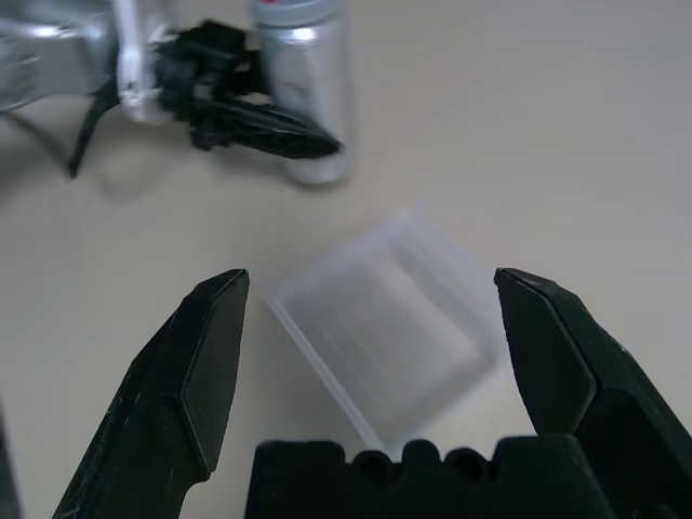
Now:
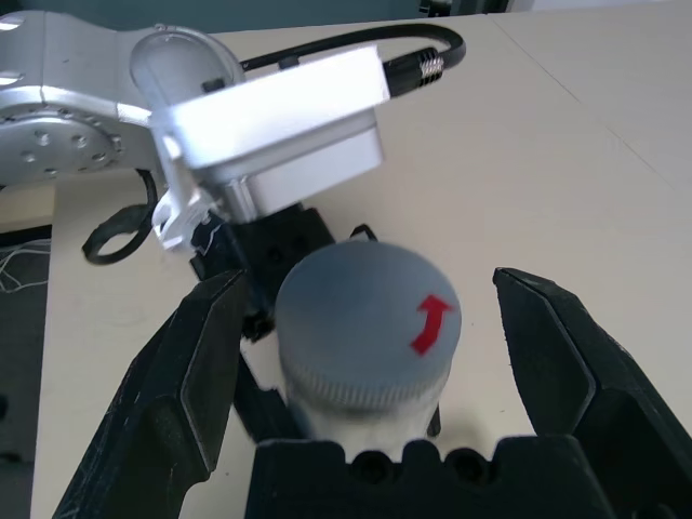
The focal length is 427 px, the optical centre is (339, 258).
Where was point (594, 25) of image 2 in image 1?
out of view
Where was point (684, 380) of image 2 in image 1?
[563, 139]
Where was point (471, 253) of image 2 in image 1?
[357, 99]
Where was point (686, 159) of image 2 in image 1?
out of view
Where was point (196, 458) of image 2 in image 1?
on the gripper
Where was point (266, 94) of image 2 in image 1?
out of view
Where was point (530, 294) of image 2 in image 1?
on the gripper
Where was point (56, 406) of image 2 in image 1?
out of view
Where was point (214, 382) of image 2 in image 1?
on the gripper
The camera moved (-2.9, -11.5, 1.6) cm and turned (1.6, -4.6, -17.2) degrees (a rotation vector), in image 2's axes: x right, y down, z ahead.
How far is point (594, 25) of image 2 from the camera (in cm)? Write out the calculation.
Match in image 1: out of view, so can't triangulate
Depth by eye ≈ 73.5 cm
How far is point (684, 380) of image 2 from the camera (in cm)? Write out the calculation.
Match in image 1: (563, 139)
Lens distortion: small
With the camera's turn undone = (563, 139) rotated by (-1.6, 4.6, 17.2) degrees = (632, 226)
Shift in y = 226 − 380 = -154 px
Pixels from centre = 226 − 258 = -32 px
Depth = (focal length × move down − pixels from centre × move ahead) / shift = (427 × (-11.5) − (-32) × 1.6) / (-154) = (-4910.5 − (-51.2)) / (-154) = -4859.3 / (-154) = 31.6 cm
